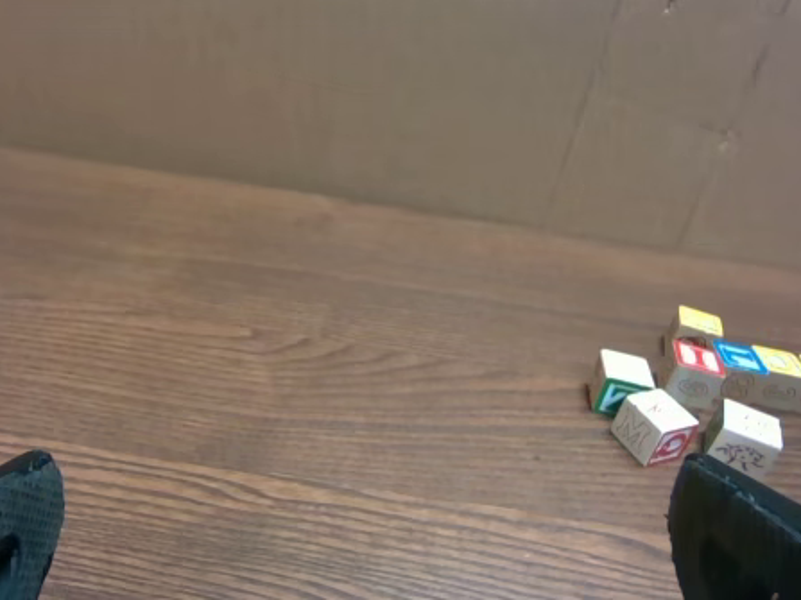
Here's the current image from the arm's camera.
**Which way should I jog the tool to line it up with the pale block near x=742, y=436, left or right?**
Right

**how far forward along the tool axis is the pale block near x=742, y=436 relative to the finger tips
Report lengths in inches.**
7.3 inches

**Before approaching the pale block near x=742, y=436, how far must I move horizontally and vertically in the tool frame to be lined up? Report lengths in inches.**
Right: 8.7 inches; down: 6.0 inches

